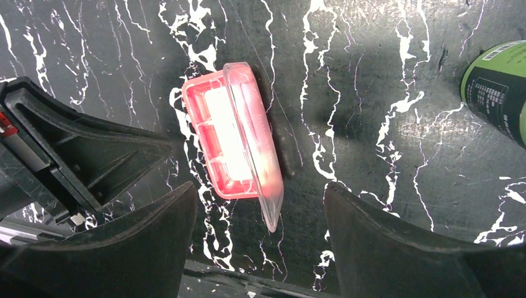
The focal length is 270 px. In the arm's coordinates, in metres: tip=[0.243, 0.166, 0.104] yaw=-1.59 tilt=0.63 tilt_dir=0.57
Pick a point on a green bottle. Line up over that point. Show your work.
Green bottle: pixel (494, 81)
Spot straight below the gripper: (300, 138)
Gap right in the image ≈ 0.108 m
Gap up in the image ≈ 0.056 m
Image right, in the arm's axes = (cos(yaw), sin(yaw)) = (cos(-1.59), sin(-1.59)) = (-0.019, -1.000)
Image up, in the arm's axes = (-sin(yaw), cos(yaw)) = (1.000, -0.019)
Move = gap right × image right + gap up × image up = 0.108 × (-0.019, -1.000) + 0.056 × (1.000, -0.019) = (0.054, -0.109) m
Target = tip + move = (0.243, 0.166) + (0.054, -0.109) = (0.297, 0.057) m
Length of the move = √(0.054² + (-0.109)²) = 0.122 m
Lined up to begin with (within 0.02 m)? 0.122 ≥ 0.02, so no
